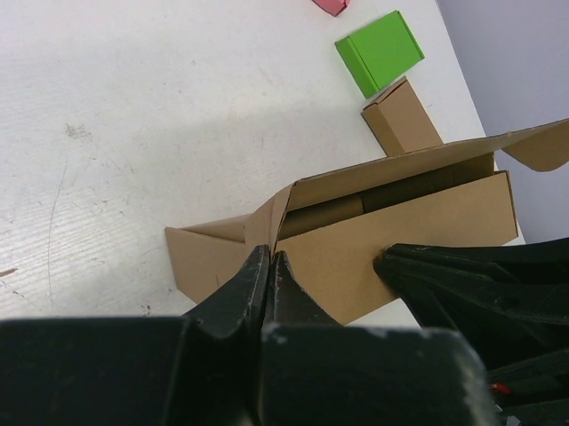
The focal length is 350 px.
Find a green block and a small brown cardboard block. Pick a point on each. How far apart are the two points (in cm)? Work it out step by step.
Green block: at (378, 52), depth ≈ 47.9 cm
Small brown cardboard block: at (396, 117), depth ≈ 47.4 cm
Difference in the image plane ≈ 9.4 cm
Depth difference = 47.9 - 47.4 = 0.5 cm
Distance = √(difference in the image plane² + depth difference²) = √(9.4² + 0.5²) = 9.4 cm
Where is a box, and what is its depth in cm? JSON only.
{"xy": [441, 194], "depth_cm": 24.8}
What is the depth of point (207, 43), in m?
0.381
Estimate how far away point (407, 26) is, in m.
0.519
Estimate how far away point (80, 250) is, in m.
0.299
